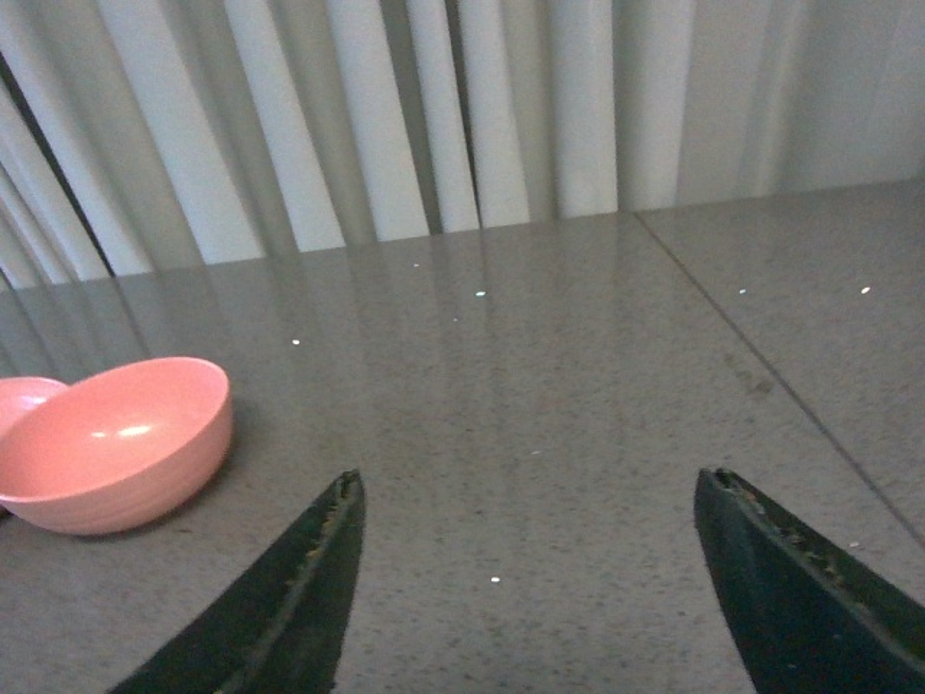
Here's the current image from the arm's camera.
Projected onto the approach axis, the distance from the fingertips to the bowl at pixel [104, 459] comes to 21.4 centimeters.
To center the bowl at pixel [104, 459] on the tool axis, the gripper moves 24.5 centimeters to the left and 17.9 centimeters down.
